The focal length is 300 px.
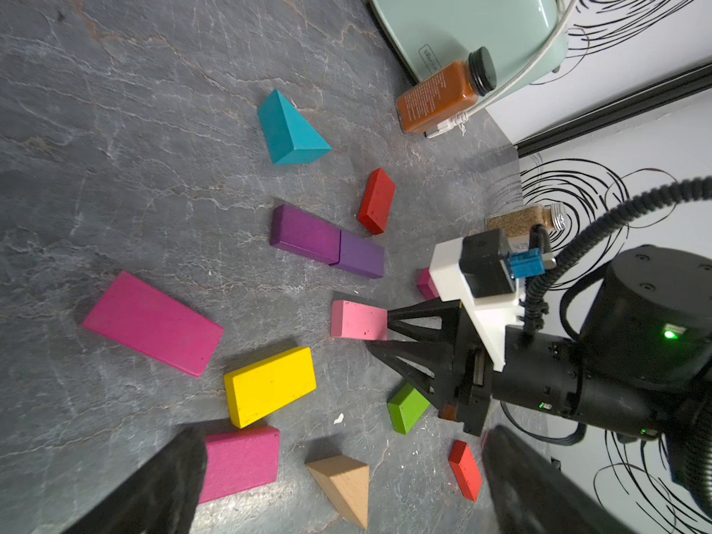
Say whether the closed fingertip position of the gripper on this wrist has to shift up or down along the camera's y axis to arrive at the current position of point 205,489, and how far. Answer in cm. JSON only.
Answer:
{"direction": "down", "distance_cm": 6.1}

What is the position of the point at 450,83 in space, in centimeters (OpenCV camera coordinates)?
(10.3, -18.9, 33.7)

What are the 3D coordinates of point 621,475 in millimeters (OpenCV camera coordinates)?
(538, 396, 626)

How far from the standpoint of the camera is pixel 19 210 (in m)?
0.129

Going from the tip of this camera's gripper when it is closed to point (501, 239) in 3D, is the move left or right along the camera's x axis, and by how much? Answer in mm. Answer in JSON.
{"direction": "right", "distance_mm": 90}

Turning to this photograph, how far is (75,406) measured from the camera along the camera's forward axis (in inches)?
5.26

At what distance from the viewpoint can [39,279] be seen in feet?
0.429

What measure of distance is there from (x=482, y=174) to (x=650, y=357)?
47.2 centimetres

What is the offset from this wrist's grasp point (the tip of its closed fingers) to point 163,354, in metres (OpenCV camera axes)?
(-0.096, -0.009, 0.056)

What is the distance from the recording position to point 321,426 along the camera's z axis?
0.235 meters

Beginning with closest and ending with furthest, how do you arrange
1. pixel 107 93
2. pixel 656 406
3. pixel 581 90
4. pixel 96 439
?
pixel 96 439, pixel 107 93, pixel 656 406, pixel 581 90

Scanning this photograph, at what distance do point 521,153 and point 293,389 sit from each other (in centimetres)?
88.4

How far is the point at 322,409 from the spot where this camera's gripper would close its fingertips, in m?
0.155

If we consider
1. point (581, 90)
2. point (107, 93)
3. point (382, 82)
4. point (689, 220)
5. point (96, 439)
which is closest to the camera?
point (96, 439)

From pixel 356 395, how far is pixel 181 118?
0.790 ft

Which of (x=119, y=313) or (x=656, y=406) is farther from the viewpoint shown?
(x=656, y=406)

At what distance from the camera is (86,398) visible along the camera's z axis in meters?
0.137

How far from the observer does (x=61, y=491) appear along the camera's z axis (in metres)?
0.126

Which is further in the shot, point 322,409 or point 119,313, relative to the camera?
point 322,409

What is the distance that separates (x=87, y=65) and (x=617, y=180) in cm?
93.1

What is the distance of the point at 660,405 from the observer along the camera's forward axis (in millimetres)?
204

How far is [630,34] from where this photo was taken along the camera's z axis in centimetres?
57.7

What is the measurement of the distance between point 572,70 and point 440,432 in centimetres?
72.1

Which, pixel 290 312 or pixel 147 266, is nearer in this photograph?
pixel 147 266

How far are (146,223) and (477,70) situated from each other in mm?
336

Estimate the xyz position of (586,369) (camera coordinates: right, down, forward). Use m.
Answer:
(0.161, 0.068, 0.217)

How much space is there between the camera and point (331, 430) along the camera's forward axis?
0.792 feet
